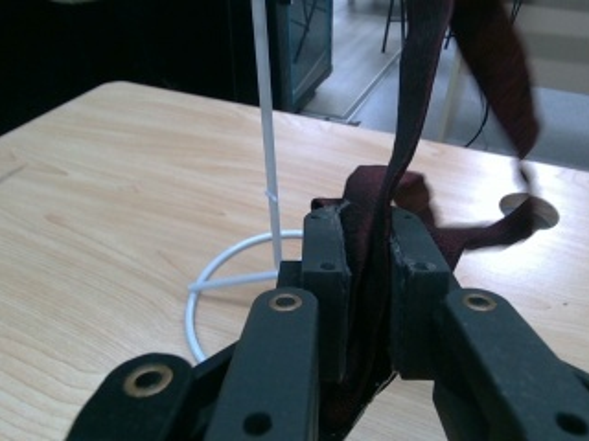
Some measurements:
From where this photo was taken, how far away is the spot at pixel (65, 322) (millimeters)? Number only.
277
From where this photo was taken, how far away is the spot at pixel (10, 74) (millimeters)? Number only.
973
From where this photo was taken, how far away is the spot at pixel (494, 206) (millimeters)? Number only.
340
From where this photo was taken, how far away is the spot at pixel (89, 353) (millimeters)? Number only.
258
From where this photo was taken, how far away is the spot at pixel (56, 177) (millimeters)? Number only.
405
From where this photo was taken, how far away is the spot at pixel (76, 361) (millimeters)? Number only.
255
